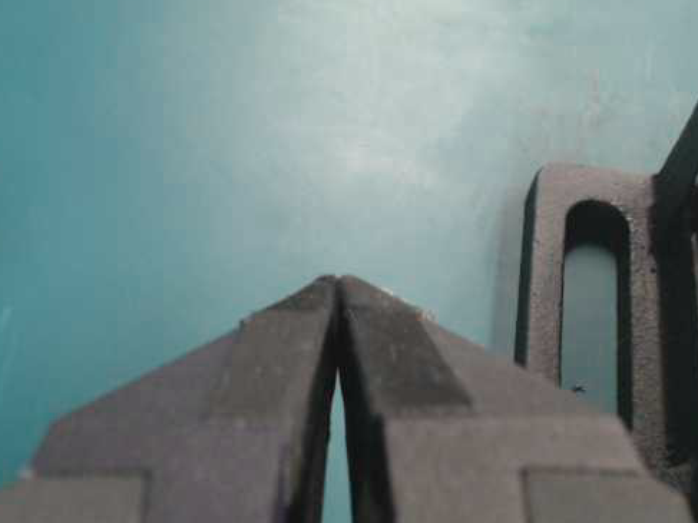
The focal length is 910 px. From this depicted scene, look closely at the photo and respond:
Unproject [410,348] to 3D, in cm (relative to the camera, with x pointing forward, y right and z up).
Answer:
(10.6, 0.7, -1.0)

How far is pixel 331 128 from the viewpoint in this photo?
272 millimetres

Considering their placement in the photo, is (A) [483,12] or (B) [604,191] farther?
(A) [483,12]

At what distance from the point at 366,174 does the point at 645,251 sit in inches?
3.10

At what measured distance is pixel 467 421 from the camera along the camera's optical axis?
0.271 feet

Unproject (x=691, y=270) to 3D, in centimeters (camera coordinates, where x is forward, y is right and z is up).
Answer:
(21.5, 7.9, -0.2)

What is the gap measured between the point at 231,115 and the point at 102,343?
0.09 meters

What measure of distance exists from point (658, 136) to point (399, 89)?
3.16 inches

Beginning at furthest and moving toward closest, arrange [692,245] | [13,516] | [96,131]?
1. [96,131]
2. [692,245]
3. [13,516]

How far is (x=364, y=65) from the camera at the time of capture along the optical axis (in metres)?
0.29

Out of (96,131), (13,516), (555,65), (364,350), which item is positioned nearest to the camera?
(13,516)

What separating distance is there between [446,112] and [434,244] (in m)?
0.05

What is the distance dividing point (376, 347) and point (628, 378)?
0.438 ft

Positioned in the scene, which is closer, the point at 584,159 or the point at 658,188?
the point at 658,188

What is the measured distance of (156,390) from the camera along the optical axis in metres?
0.09

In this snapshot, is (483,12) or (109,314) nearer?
(109,314)

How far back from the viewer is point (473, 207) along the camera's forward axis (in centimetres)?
25.8

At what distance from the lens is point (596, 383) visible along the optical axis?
227 millimetres

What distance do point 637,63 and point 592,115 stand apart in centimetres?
3.2

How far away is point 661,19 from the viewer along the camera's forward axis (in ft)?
1.04

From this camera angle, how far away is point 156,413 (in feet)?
0.29

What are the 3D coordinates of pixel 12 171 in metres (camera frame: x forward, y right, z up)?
(0.250, -0.094, 0.025)

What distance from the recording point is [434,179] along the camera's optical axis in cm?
26.3
